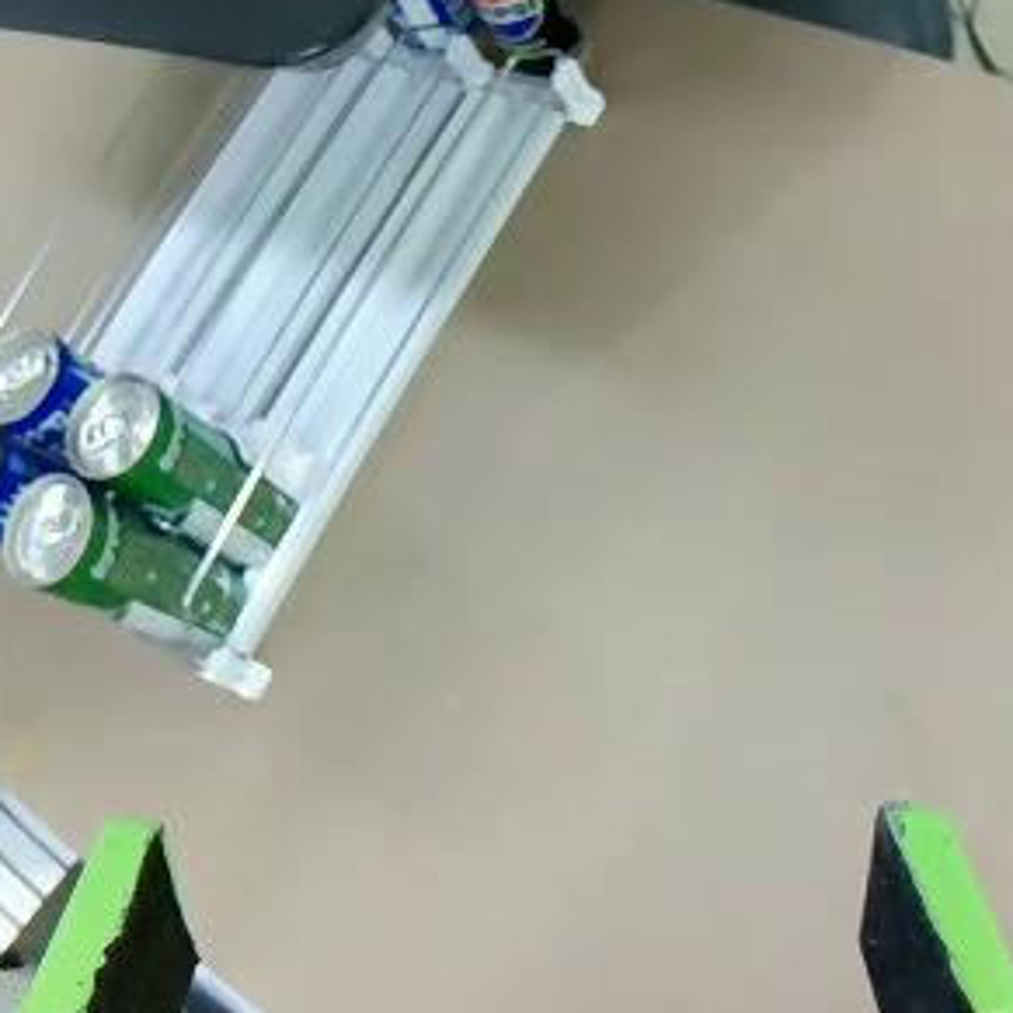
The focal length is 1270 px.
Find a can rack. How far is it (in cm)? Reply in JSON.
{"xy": [283, 297], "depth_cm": 71.4}
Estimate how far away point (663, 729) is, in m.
0.56
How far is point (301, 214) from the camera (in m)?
0.73
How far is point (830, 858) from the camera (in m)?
0.51
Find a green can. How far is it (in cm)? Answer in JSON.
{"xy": [74, 541], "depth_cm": 52.8}
